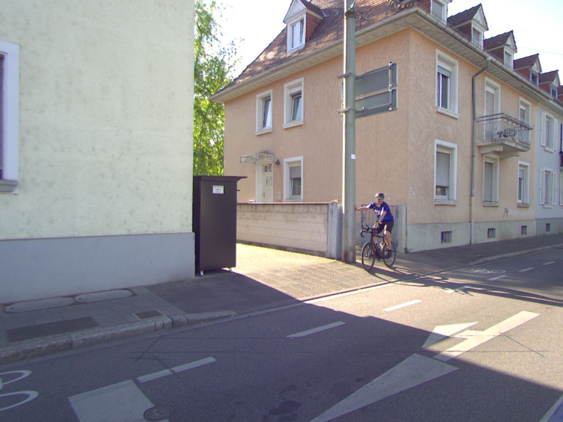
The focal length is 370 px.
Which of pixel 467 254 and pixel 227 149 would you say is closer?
pixel 467 254

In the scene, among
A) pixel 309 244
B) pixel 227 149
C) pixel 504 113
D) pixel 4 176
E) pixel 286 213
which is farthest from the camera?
pixel 227 149

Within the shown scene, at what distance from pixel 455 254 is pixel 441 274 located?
3437mm

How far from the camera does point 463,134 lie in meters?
14.4

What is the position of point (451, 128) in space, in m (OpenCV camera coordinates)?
(6.36, -2.98, 13.77)

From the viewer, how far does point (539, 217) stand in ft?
66.4

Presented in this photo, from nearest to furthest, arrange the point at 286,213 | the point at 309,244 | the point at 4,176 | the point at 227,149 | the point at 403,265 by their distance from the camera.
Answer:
the point at 4,176
the point at 403,265
the point at 309,244
the point at 286,213
the point at 227,149

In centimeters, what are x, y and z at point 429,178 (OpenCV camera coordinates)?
(516, -110, 1285)

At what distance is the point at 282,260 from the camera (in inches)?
365

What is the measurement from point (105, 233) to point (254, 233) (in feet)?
22.7

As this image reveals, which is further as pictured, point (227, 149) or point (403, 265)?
point (227, 149)

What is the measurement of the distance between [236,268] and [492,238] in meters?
13.2

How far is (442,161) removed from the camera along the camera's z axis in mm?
13761

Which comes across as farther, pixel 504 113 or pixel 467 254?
pixel 504 113

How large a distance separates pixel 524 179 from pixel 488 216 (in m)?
5.61

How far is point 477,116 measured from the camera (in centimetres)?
1508

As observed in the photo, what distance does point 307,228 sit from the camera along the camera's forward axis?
1080 centimetres

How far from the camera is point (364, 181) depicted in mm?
13436

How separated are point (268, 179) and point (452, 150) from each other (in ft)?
27.7

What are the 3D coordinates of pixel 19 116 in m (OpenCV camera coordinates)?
(-3.84, -1.34, 5.47)

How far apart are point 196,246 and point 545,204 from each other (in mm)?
21700

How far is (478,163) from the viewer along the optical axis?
1533 centimetres

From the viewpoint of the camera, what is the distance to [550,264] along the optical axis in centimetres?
1032
